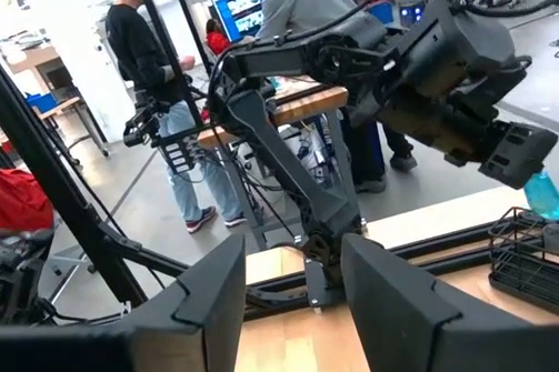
**Question:** In 3D, how far are the fingertips from the blue bottle near (546, 201), in centimetres? Number only.
**Answer:** 39.7

